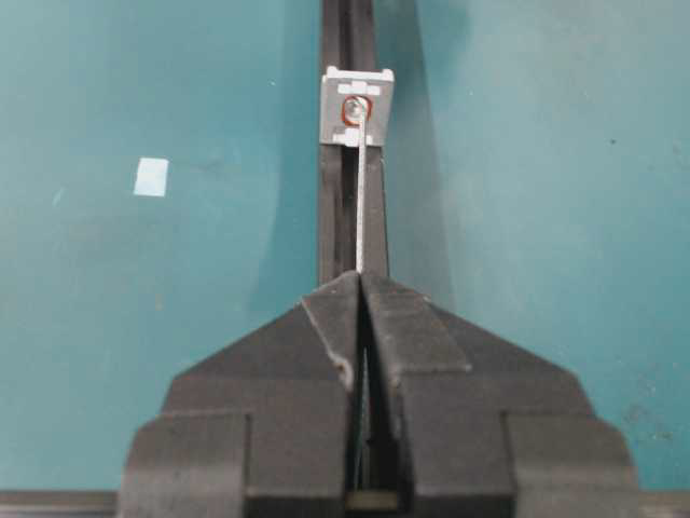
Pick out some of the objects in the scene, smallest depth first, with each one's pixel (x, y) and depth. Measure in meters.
- silver metal bracket: [337, 86], 0.201 m
- white paper piece: [151, 180], 0.255 m
- black metal rail: [347, 27], 0.261 m

